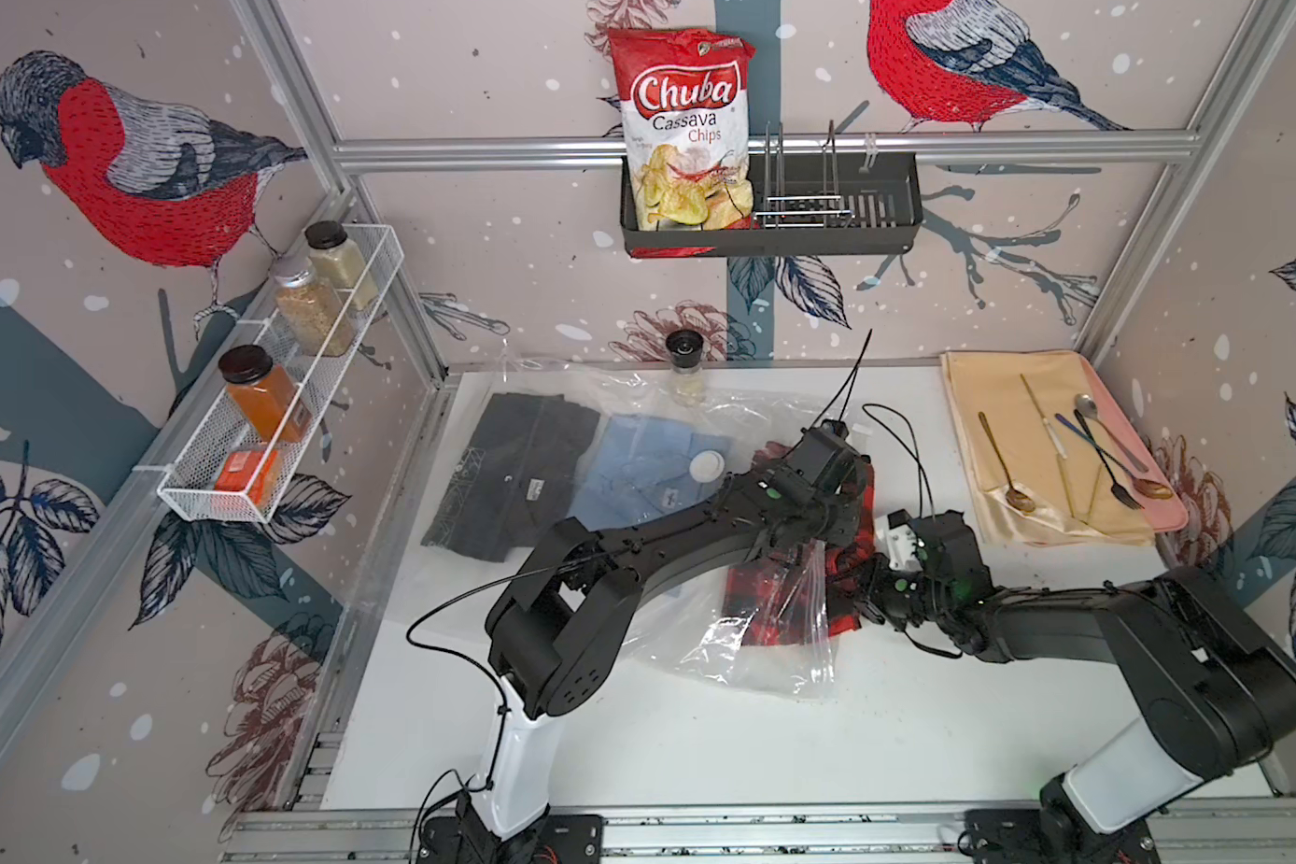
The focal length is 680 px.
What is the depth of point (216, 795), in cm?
74.8
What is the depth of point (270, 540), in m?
0.848
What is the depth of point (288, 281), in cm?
74.7
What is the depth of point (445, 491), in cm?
104.6
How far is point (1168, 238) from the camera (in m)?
1.044
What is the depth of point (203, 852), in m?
0.752
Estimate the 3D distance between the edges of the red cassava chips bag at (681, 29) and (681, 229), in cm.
23.3
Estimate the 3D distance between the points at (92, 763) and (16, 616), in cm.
16.5
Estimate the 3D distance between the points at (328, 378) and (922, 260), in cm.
90.4
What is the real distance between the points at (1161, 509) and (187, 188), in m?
1.329
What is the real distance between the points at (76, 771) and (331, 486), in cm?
43.9
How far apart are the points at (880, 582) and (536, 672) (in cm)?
46.6
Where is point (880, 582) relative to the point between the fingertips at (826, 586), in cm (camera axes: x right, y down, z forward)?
5.2, -2.6, -8.9
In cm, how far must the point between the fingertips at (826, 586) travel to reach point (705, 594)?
16.9
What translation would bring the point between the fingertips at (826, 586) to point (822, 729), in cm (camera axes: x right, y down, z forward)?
-1.9, 15.4, -8.8
